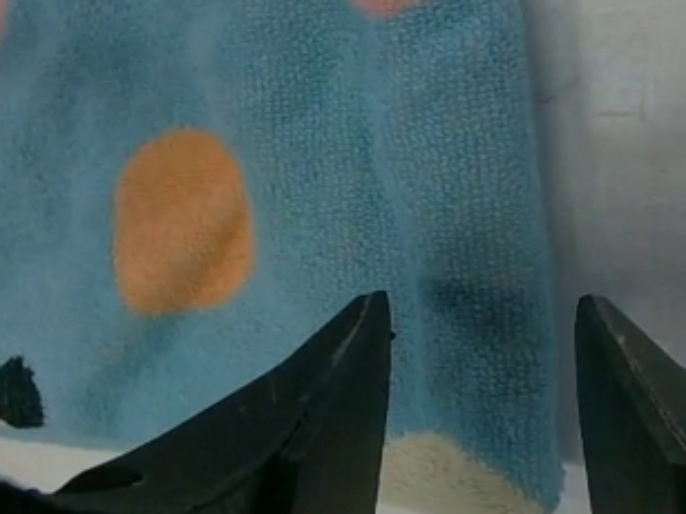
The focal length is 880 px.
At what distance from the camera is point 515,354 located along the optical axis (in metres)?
0.161

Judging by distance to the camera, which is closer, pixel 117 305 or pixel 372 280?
pixel 372 280

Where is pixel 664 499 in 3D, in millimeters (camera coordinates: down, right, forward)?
(21, 28, 74)

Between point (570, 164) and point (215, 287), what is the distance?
8.5cm

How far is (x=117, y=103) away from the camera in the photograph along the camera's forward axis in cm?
20.9

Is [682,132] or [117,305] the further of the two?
[117,305]

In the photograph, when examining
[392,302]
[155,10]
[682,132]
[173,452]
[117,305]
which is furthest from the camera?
[117,305]

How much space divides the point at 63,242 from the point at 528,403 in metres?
0.129

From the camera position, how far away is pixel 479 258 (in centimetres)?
15.8

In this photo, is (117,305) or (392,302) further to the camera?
(117,305)

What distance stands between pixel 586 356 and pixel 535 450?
3.5 centimetres

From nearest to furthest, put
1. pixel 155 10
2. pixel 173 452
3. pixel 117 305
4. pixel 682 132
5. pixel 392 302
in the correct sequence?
pixel 173 452 < pixel 682 132 < pixel 392 302 < pixel 155 10 < pixel 117 305

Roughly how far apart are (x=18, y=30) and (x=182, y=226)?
0.065 m

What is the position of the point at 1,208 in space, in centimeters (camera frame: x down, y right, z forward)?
(-1.3, -8.7, 24.5)

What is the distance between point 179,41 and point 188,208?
1.43 inches

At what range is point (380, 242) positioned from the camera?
0.170 metres

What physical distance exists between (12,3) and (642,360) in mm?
178

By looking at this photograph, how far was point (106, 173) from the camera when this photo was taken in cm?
21.7

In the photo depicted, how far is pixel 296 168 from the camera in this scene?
0.586 ft

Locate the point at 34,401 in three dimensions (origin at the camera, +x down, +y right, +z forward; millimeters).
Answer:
(37, -79, 247)

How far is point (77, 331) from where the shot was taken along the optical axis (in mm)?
235

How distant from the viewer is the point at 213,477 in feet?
0.257

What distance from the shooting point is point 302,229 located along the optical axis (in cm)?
18.2
